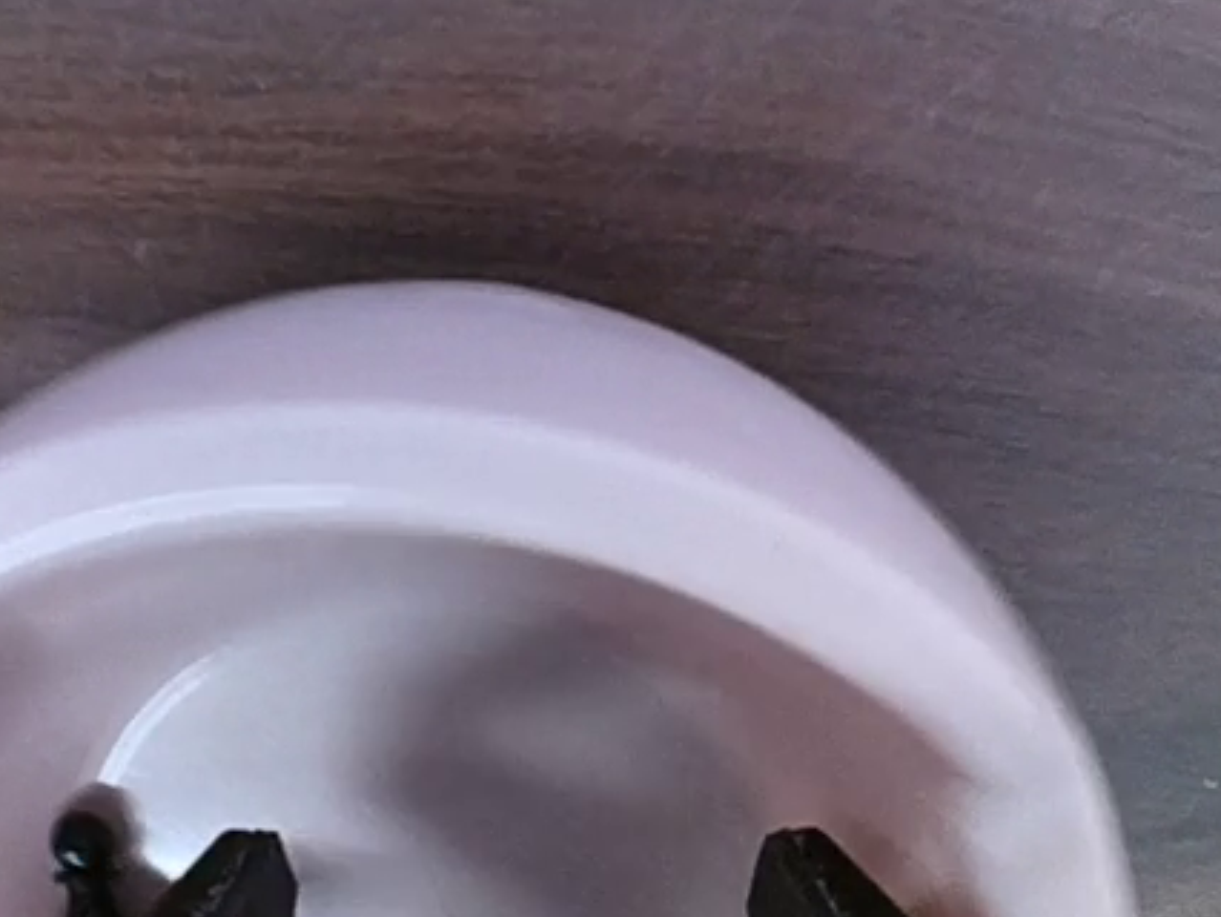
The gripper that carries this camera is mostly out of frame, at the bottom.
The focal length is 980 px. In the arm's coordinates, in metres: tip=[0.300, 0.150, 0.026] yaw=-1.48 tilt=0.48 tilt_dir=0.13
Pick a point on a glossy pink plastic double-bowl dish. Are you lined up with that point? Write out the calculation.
Glossy pink plastic double-bowl dish: at (520, 706)
Going straight down, the gripper lands at: (522, 846)
Offset right in the image: about 0.001 m
Offset up in the image: about 0.018 m
Image right, in the arm's axes = (cos(yaw), sin(yaw)) = (cos(-1.48), sin(-1.48)) = (0.091, -0.996)
Image up, in the arm's axes = (-sin(yaw), cos(yaw)) = (0.996, 0.091)
Move = offset right * image right + offset up * image up = 0.001 * (0.091, -0.996) + 0.018 * (0.996, 0.091) = (0.018, 0.001) m
New position = tip + move = (0.300, 0.150) + (0.018, 0.001) = (0.318, 0.151) m
Distance to move = sqrt(0.018^2 + 0.001^2) = 0.018 m
Lined up (within 0.02 m)? 0.018 < 0.02, so yes
